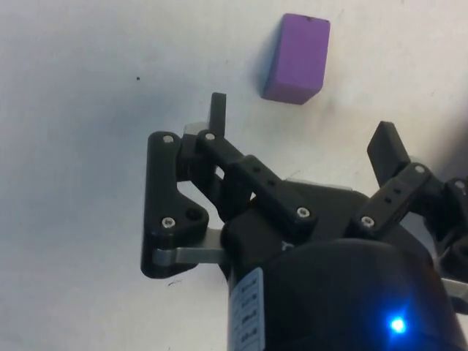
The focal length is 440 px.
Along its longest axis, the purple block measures 5.5 centimetres.
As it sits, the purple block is 3.0 centimetres tall.
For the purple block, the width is 3.0 centimetres.
